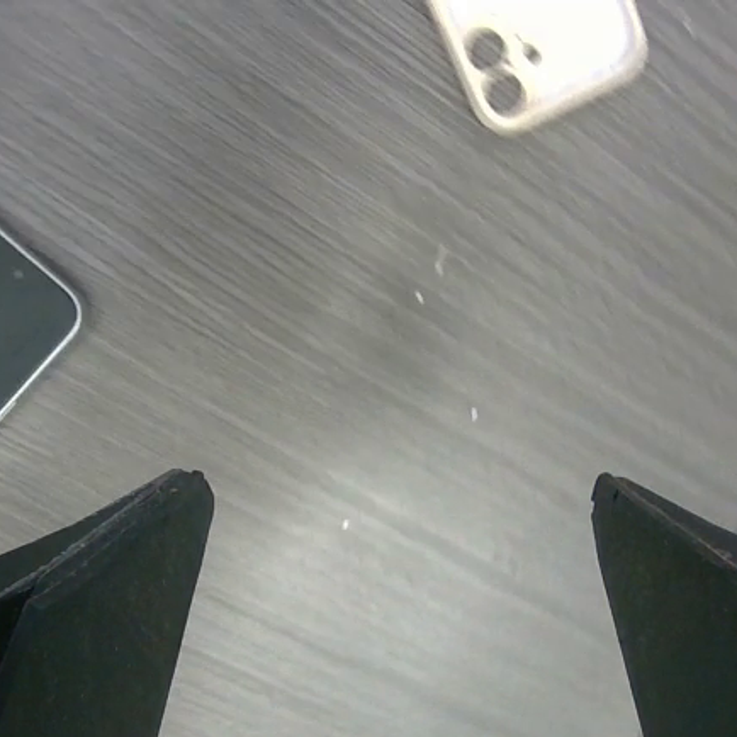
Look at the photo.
What's the approach-axis offset to the phone at (532, 60) from the fingertips? (Unit: inches) Leave out the unit. 7.8
How much do the fingers need to go left or right to get in line with the phone at (532, 60)? (Unit: inches) Leave out the unit. Positive means right. +2.1
